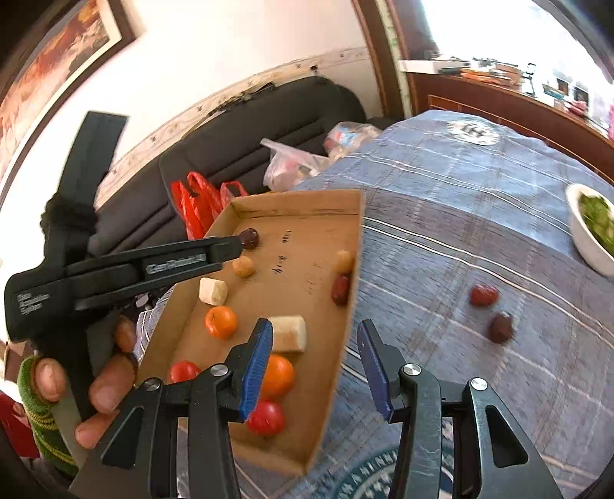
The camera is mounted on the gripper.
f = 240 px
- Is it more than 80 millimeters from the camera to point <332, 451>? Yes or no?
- yes
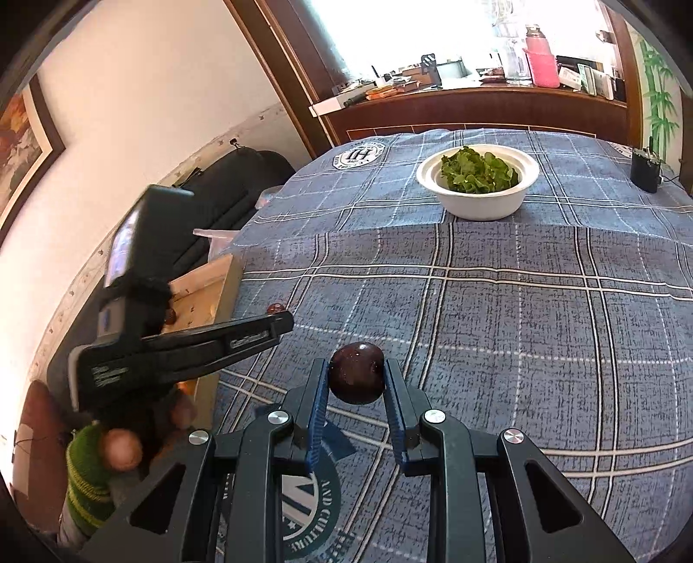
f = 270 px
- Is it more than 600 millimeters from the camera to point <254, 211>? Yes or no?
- yes
